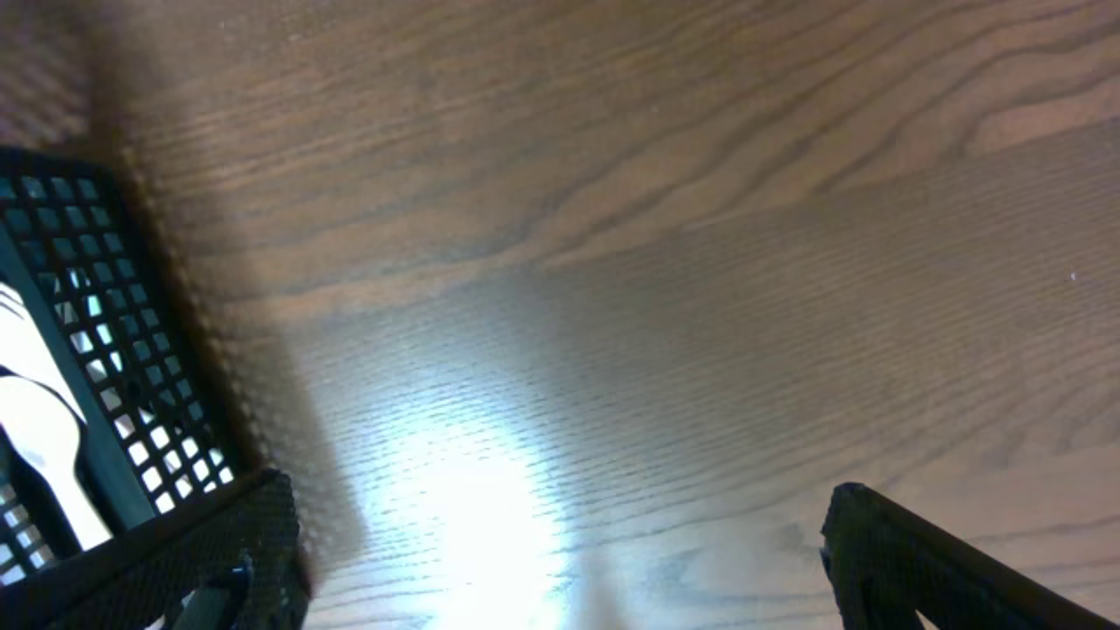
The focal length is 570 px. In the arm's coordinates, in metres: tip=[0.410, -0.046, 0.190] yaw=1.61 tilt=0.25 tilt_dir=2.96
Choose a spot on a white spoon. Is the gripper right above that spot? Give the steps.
White spoon: at (41, 427)
Spot straight below the gripper: (534, 310)
Offset right in the image ≈ -0.253 m
Offset up in the image ≈ -0.059 m
Image right, in the arm's axes = (cos(yaw), sin(yaw)) = (cos(1.61), sin(1.61)) = (-0.039, 0.999)
Image up, in the arm's axes = (-sin(yaw), cos(yaw)) = (-0.999, -0.039)
Move = offset right * image right + offset up * image up = -0.253 * (-0.039, 0.999) + (-0.059) * (-0.999, -0.039) = (0.069, -0.250) m
Goal = tip + move = (0.410, -0.046) + (0.069, -0.250) = (0.479, -0.296) m
Length of the move = sqrt(0.069^2 + (-0.250)^2) = 0.259 m
Lined up (within 0.02 m)? 0.259 >= 0.02, so no
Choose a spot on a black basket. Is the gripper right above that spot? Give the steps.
Black basket: at (158, 455)
Spot straight below the gripper: (534, 310)
Offset right in the image ≈ -0.164 m
Offset up in the image ≈ -0.055 m
Image right, in the arm's axes = (cos(yaw), sin(yaw)) = (cos(1.61), sin(1.61)) = (-0.039, 0.999)
Image up, in the arm's axes = (-sin(yaw), cos(yaw)) = (-0.999, -0.039)
Move = offset right * image right + offset up * image up = -0.164 * (-0.039, 0.999) + (-0.055) * (-0.999, -0.039) = (0.061, -0.162) m
Goal = tip + move = (0.410, -0.046) + (0.061, -0.162) = (0.471, -0.208) m
Length of the move = sqrt(0.061^2 + (-0.162)^2) = 0.173 m
Lined up (within 0.02 m)? 0.173 >= 0.02, so no
